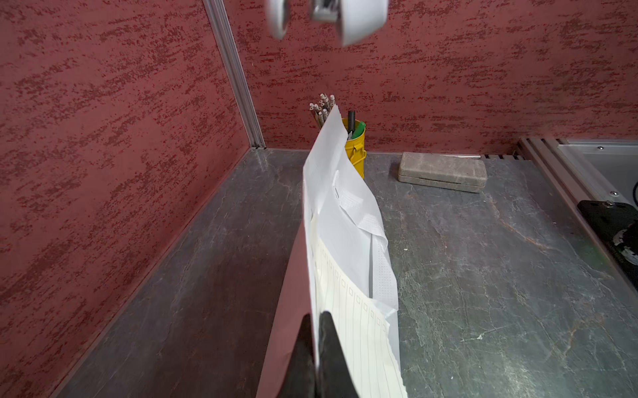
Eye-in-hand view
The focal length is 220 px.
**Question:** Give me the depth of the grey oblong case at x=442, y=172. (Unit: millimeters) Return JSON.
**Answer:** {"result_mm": 458}

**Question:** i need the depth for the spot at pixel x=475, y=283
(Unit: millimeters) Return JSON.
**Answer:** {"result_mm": 328}

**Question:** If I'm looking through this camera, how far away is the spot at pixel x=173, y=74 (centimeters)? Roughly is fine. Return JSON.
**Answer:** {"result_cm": 45}

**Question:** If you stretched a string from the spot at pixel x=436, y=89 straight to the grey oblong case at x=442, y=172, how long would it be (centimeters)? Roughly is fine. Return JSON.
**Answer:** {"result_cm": 21}

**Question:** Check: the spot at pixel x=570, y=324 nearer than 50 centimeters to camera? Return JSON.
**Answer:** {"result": true}

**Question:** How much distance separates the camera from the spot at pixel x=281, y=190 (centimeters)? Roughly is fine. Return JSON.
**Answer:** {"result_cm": 53}

